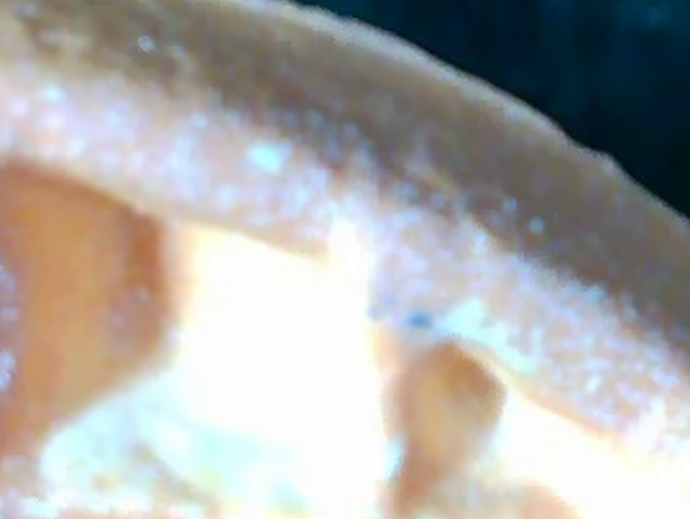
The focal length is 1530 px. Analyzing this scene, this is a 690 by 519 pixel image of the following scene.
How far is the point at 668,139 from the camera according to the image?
5.44 inches

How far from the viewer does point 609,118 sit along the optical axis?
138mm

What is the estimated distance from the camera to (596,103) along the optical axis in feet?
0.453

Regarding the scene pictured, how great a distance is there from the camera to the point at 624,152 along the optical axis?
13.9 cm

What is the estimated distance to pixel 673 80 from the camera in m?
0.137

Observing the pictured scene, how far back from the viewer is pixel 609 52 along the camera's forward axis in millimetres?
137

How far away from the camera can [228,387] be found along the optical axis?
0.096 m

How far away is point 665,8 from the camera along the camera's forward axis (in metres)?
0.136
